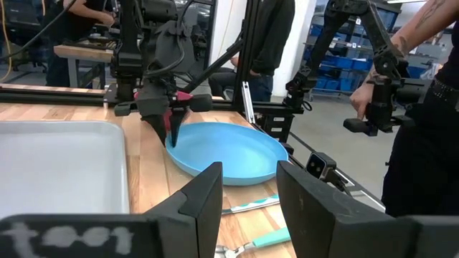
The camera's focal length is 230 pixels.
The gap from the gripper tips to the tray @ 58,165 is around 0.409 m.
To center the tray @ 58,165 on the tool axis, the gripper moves 0.301 m left and 0.130 m down.
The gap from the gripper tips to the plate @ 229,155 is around 0.403 m.
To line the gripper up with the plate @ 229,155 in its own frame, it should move 0.015 m left and 0.169 m down.
